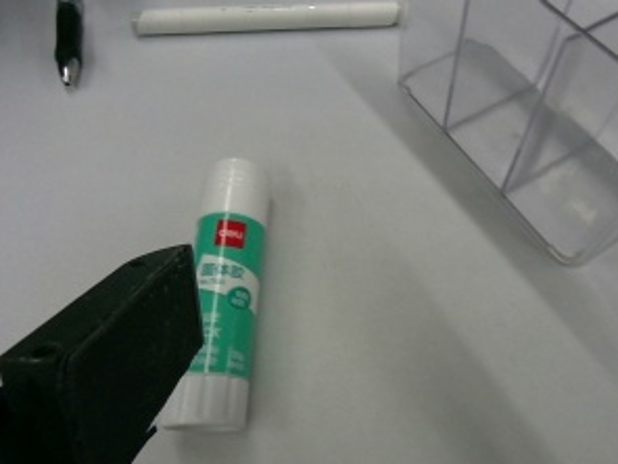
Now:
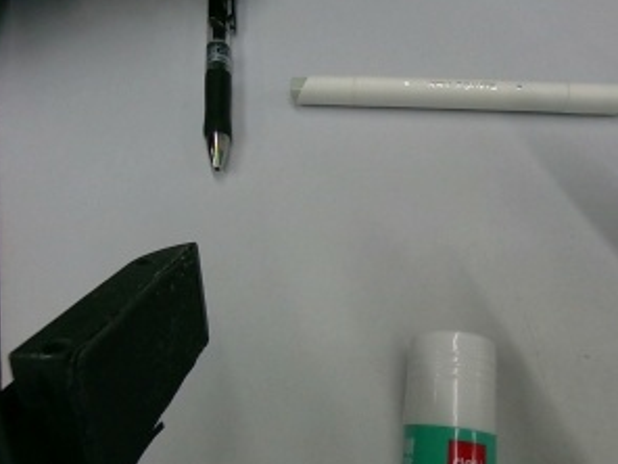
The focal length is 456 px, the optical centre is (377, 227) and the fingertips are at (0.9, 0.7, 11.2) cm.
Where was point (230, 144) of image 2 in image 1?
[80, 67]
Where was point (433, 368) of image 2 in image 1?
[217, 180]
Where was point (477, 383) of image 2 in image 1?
[246, 187]
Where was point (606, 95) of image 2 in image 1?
[378, 9]
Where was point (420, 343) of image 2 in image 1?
[212, 171]
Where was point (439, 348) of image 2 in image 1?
[223, 168]
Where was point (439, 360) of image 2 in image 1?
[221, 176]
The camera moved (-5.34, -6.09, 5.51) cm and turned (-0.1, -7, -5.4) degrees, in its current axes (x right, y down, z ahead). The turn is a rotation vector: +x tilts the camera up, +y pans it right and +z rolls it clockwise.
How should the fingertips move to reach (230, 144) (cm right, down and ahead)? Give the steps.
Same point in image 1: (80, 67)
Lens distortion: small
With the camera's turn undone = (80, 67) rotated by (0.1, 7, 5.4) degrees = (168, 54)
Parallax in y = 54 - 144 = -90 px
Pixels from centre = 54 - 227 = -173 px
Depth = (focal length * move down - pixels from centre * move ahead) / parallax = (456 * (-6.09) - (-173) * 5.51) / (-90) = (-2777.04 - (-953.23)) / (-90) = -1823.81 / (-90) = 20.3 cm
Right of the camera = (x - centre x) * depth / focal length = (230 - 377) * 20.3 / 456 = -6.5 cm
Down from the camera = (y - centre y) * depth / focal length = (144 - 227) * 20.3 / 456 = -3.7 cm
Offset = (right, down, depth) - fingertips = (-6.5, -3.7, 20.3) - (0.9, 0.7, 11.2) = (-7.4, -4.4, 9.1) cm
Between the fingers? no
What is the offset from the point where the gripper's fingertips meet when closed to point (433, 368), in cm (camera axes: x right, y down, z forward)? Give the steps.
Same point in image 1: (217, 180)
Lens distortion: small
With the camera's turn undone = (217, 180) rotated by (0.1, 7, 5.4) degrees = (282, 169)
Parallax in y = 169 - 368 = -199 px
Pixels from centre = 169 - 227 = -58 px
Depth = (focal length * move down - pixels from centre * move ahead) / parallax = (456 * (-6.09) - (-58) * 5.51) / (-199) = (-2777.04 - (-319.58)) / (-199) = -2457.46 / (-199) = 12.3 cm
Right of the camera = (x - centre x) * depth / focal length = (433 - 377) * 12.3 / 456 = 1.5 cm
Down from the camera = (y - centre y) * depth / focal length = (368 - 227) * 12.3 / 456 = 3.8 cm
Offset = (right, down, depth) - fingertips = (1.5, 3.8, 12.3) - (0.9, 0.7, 11.2) = (0.6, 3.1, 1.1) cm
Between the fingers? no
